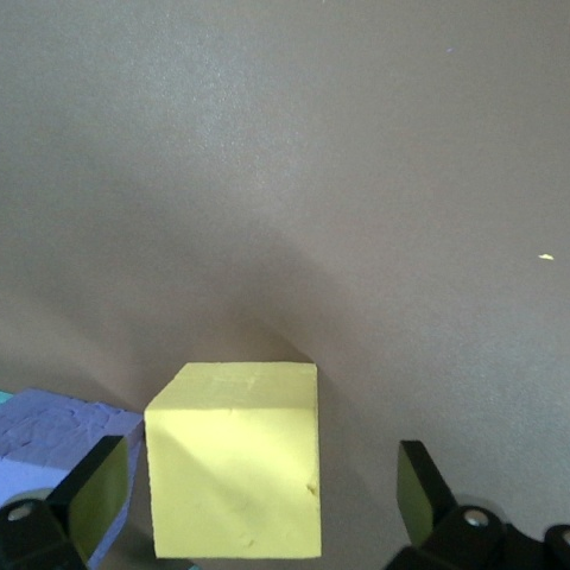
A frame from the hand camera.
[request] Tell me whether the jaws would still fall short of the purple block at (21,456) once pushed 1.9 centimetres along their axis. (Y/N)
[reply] N
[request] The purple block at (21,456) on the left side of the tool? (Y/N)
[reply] Y
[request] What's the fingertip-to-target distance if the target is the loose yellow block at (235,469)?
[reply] 0.4 inches
